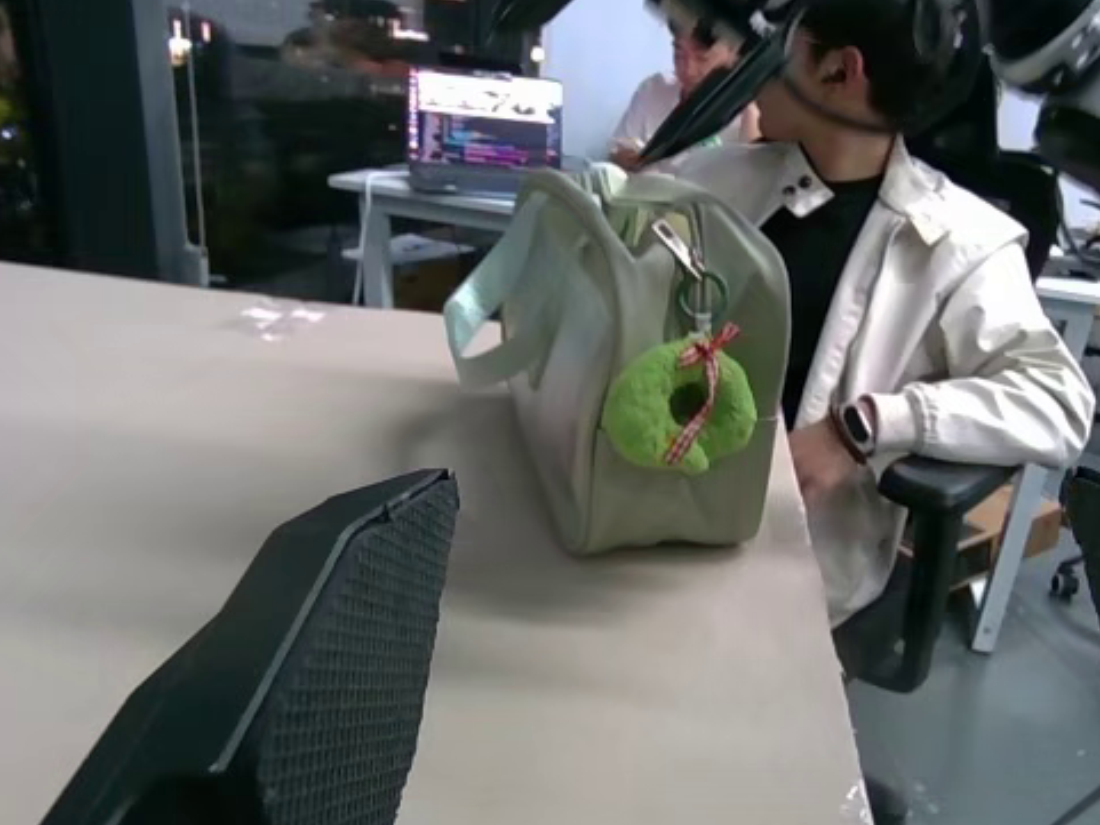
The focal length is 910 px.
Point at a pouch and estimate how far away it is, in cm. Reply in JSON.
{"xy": [572, 373], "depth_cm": 37.7}
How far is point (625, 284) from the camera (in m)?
0.356
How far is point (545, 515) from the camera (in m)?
0.440
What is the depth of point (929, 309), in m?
0.920
